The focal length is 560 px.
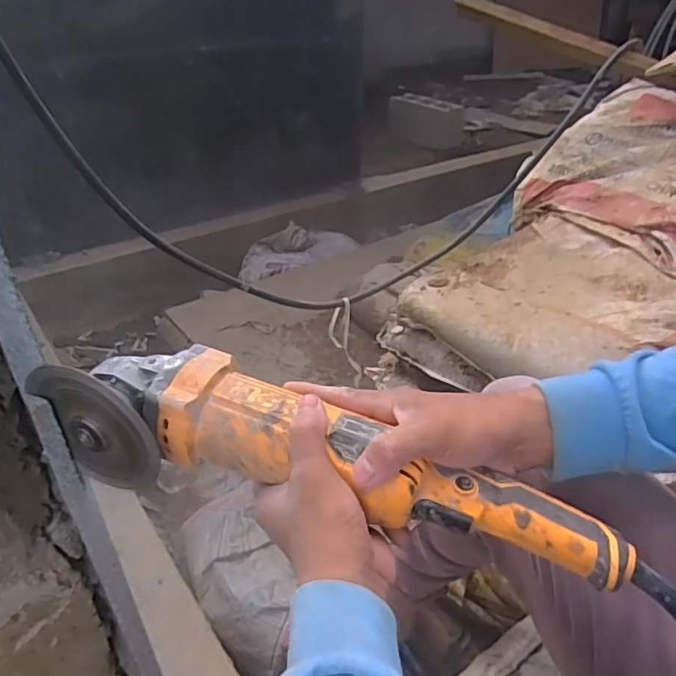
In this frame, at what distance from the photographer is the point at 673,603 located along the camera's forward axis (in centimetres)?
31.6

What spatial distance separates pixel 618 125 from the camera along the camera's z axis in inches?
37.19

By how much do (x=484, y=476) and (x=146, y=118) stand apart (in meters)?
1.91

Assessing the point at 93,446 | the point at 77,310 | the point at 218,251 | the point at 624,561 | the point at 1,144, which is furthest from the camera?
the point at 218,251

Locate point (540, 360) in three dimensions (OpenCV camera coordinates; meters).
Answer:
(0.223, 0.025, 0.614)

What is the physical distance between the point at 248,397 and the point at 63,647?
369 mm

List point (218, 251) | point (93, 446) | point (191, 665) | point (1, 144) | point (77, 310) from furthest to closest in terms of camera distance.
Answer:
point (218, 251) → point (77, 310) → point (1, 144) → point (191, 665) → point (93, 446)

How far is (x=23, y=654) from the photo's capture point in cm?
51.1

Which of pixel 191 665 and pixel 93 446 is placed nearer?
pixel 93 446

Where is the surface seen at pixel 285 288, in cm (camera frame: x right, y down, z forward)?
(-17.1, -16.1, 186.0)

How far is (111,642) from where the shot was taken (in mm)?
594

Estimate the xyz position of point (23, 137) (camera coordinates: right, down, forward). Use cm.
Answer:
(-81.8, -52.0, 150.5)

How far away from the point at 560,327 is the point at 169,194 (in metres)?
1.82

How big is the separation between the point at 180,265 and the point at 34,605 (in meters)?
1.54

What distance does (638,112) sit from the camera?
961 mm

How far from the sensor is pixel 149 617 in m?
0.79

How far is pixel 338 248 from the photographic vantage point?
220.3 centimetres

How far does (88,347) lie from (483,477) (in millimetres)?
1604

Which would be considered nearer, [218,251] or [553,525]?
[553,525]

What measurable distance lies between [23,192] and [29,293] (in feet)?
0.95

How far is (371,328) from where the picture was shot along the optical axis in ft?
4.94

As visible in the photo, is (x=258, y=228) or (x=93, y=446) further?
(x=258, y=228)

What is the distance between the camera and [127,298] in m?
1.91
